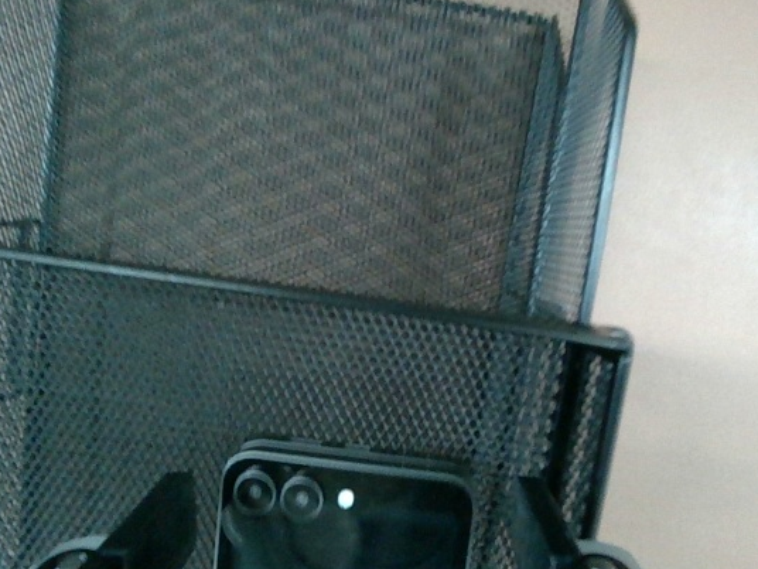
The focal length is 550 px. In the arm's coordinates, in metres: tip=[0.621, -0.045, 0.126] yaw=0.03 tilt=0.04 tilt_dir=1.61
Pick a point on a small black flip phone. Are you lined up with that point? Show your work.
Small black flip phone: pixel (347, 564)
Spot straight below the gripper: (359, 490)
Error right in the picture ≈ -0.003 m
Error up in the picture ≈ -0.016 m
Picture right, in the arm's axes = (cos(yaw), sin(yaw)) = (cos(0.03), sin(0.03)) = (1.000, 0.030)
Picture up, in the arm's axes = (-sin(yaw), cos(yaw)) = (-0.030, 1.000)
Move = error right * picture right + error up * picture up = -0.003 * (1.000, 0.030) + (-0.016) * (-0.030, 1.000) = (-0.003, -0.016) m
Goal = tip + move = (0.621, -0.045) + (-0.003, -0.016) = (0.618, -0.061) m
Distance to move = sqrt((-0.003)^2 + (-0.016)^2) = 0.016 m
Lined up (within 0.02 m)? 0.016 < 0.02, so yes
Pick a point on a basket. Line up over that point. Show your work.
Basket: pixel (293, 163)
Spot straight below the gripper: (359, 490)
Error right in the picture ≈ -0.039 m
Error up in the picture ≈ 0.115 m
Picture right, in the arm's axes = (cos(yaw), sin(yaw)) = (cos(0.03), sin(0.03)) = (1.000, 0.030)
Picture up, in the arm's axes = (-sin(yaw), cos(yaw)) = (-0.030, 1.000)
Move = error right * picture right + error up * picture up = -0.039 * (1.000, 0.030) + 0.115 * (-0.030, 1.000) = (-0.042, 0.114) m
Goal = tip + move = (0.621, -0.045) + (-0.042, 0.114) = (0.579, 0.069) m
Distance to move = sqrt((-0.042)^2 + 0.114^2) = 0.121 m
Already lined up (within 0.02 m)? 0.121 >= 0.02, so no
